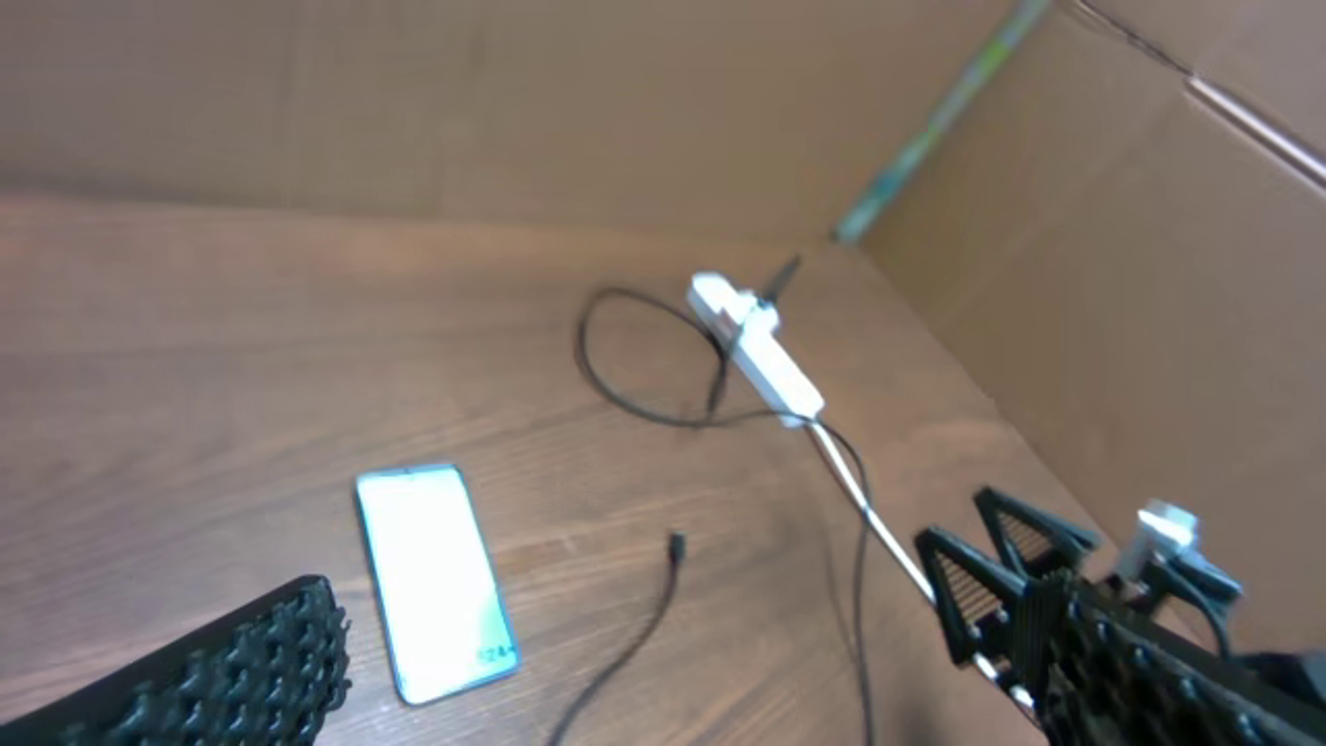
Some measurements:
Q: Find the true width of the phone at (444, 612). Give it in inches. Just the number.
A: 2.9
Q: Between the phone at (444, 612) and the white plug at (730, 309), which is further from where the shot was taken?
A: white plug
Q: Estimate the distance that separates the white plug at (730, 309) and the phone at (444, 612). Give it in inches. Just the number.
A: 17.2
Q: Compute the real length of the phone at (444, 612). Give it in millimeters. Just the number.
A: 158
